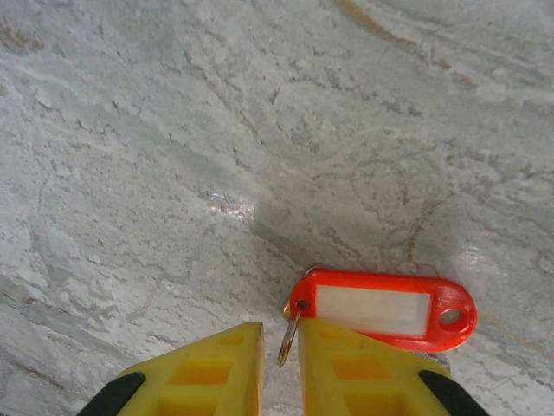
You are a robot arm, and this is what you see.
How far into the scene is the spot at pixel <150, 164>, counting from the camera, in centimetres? About 9.5 cm.
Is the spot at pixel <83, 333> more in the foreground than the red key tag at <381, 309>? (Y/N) N
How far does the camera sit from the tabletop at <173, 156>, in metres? Approximately 0.093 m.
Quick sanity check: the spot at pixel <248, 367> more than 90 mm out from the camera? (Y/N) N
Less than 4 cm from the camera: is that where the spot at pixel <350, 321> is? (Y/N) N
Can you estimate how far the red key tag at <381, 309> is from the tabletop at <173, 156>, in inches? ~2.8 in
